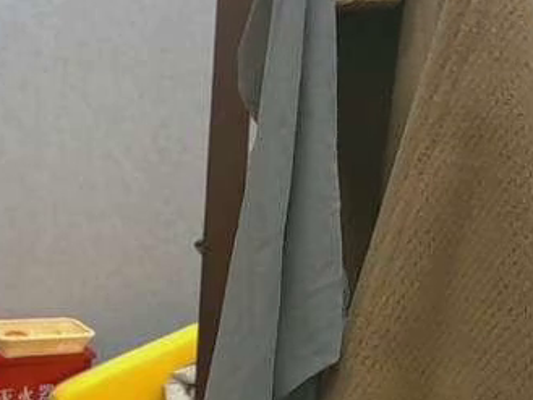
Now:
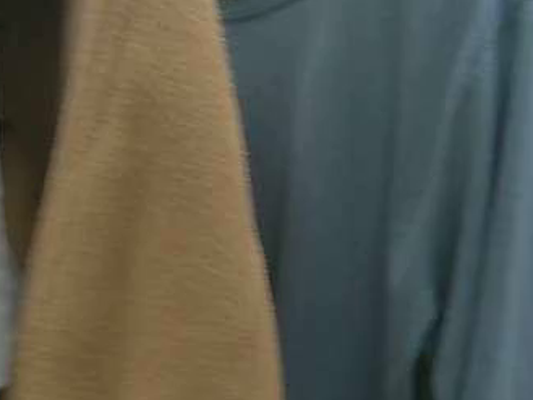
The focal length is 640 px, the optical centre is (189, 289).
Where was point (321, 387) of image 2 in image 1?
out of view
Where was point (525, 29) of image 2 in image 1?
out of view
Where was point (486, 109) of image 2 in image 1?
out of view
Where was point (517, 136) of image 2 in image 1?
out of view
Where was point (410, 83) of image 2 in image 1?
out of view
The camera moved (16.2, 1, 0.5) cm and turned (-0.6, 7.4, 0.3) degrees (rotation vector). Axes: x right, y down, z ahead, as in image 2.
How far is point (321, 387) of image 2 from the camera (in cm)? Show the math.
Match in image 1: out of view, so can't triangulate
Depth ≈ 49.7 cm
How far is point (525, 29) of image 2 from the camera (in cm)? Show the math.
Match in image 1: out of view, so can't triangulate
Depth ≈ 38.7 cm
